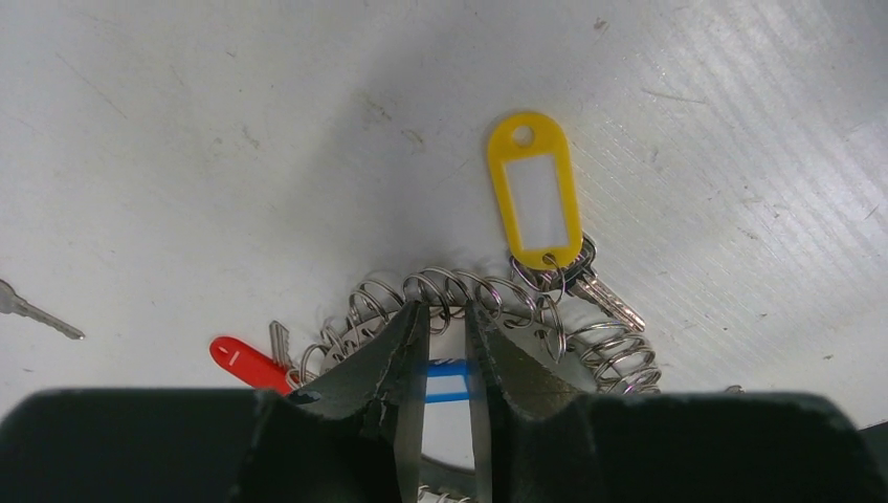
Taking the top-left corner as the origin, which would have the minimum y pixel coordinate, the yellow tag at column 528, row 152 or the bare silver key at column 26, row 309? The yellow tag
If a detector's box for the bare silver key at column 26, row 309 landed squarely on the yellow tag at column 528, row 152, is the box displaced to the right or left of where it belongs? Right
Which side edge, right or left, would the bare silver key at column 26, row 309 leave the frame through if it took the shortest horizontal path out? Left
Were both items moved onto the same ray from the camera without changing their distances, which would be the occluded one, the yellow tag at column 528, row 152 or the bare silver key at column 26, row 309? The bare silver key
